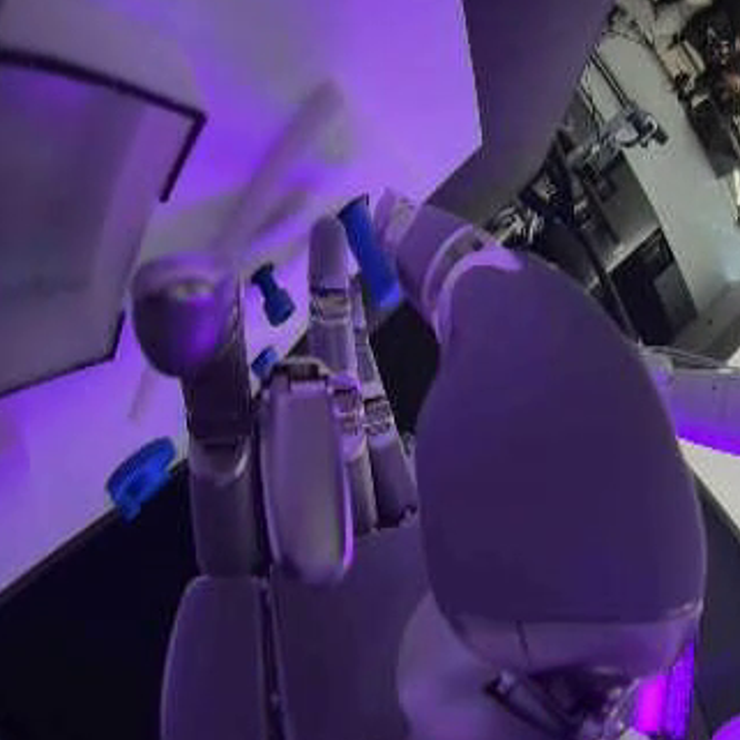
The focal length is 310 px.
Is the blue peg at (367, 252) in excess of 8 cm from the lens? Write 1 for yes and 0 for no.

1

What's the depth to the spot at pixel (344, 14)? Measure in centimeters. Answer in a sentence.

The z-distance from the camera to the spot at pixel (344, 14) is 6.0 cm.

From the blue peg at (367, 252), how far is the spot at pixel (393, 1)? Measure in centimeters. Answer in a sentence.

The distance from the blue peg at (367, 252) to the spot at pixel (393, 1) is 8.4 cm.

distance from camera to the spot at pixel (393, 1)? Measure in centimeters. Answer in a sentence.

The range from the camera to the spot at pixel (393, 1) is 6.2 cm.

